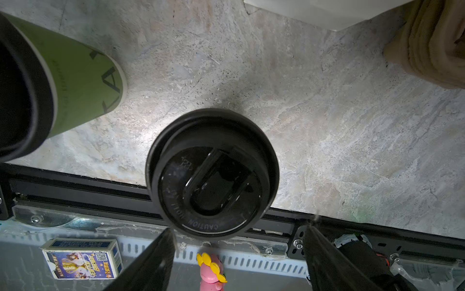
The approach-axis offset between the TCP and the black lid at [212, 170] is 13 mm.
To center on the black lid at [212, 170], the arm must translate left.
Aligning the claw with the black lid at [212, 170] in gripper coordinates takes 14 mm to the left and 34 mm up.
